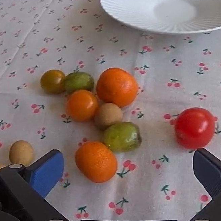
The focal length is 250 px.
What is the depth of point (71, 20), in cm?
39.9
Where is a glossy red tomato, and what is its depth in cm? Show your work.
Pixel: (195, 128)
Endpoints: (190, 150), (197, 107)
Apparent size = √((197 - 190)² + (150 - 107)²) = 44 px
Physical size ≈ 3.8 cm
Depth = focal length · physical size / apparent size = 250 · 3.8 / 44 = 21.6 cm
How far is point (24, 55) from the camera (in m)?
0.353
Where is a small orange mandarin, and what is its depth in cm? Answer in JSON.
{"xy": [96, 161], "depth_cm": 19.6}
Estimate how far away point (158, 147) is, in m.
0.225
